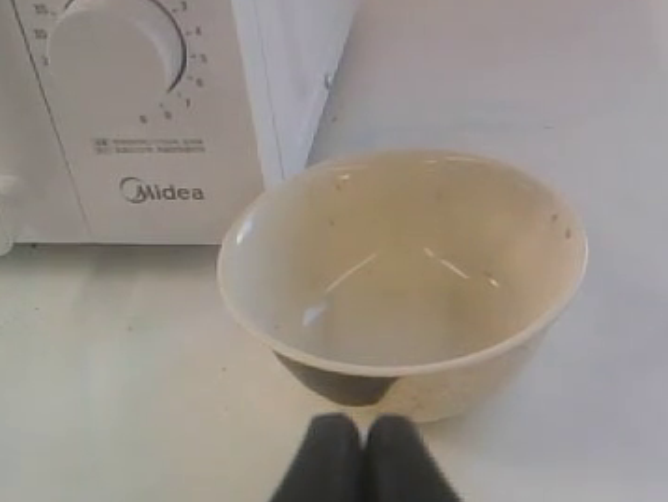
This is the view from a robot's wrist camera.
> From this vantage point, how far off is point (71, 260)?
The camera is separated from point (71, 260) by 427 mm.
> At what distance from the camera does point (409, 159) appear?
Point (409, 159) is at a depth of 367 mm.
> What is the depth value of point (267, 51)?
The distance between the lens and point (267, 51) is 374 mm.
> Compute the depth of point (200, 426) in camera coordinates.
The camera is separated from point (200, 426) by 339 mm.
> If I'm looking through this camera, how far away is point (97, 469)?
The range from the camera to point (97, 469) is 326 mm.
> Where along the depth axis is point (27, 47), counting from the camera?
Along the camera's viewing axis, point (27, 47) is 345 mm out.
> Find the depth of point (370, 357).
The estimated depth of point (370, 357) from the camera is 353 mm.
